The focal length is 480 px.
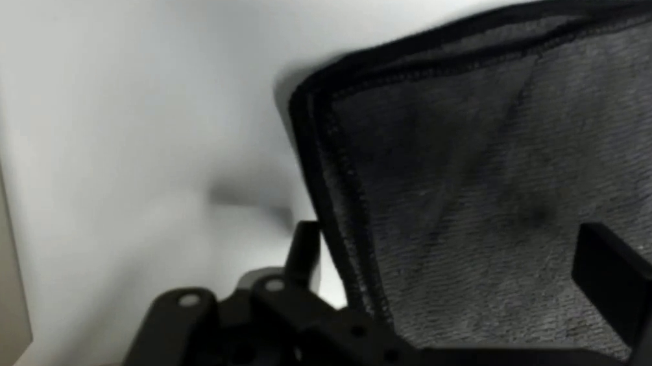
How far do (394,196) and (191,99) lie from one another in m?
0.077

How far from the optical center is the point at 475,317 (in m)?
0.182

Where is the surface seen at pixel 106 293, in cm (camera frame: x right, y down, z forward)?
(-7.6, 3.8, 17.0)

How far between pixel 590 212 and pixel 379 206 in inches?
3.22

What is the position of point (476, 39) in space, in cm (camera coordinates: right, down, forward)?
(5.2, -4.9, 16.1)

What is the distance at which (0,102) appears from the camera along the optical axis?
152 mm

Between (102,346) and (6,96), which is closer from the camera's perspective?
(6,96)

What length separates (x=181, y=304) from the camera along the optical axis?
10.7 cm

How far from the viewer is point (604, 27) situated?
164mm

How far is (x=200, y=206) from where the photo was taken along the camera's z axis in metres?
0.167

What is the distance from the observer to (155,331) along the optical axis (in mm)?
99

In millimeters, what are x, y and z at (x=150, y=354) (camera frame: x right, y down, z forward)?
(-33, 33, 93)

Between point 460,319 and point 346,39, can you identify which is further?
point 460,319

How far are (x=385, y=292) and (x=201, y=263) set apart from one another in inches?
2.65

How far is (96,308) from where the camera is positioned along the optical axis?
17.1 cm

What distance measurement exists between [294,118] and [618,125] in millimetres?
119

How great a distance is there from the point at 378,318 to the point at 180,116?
0.101 meters

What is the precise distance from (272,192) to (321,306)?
2.78 inches

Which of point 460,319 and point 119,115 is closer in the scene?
point 119,115

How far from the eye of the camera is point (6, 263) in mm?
155

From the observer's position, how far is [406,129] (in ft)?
0.538
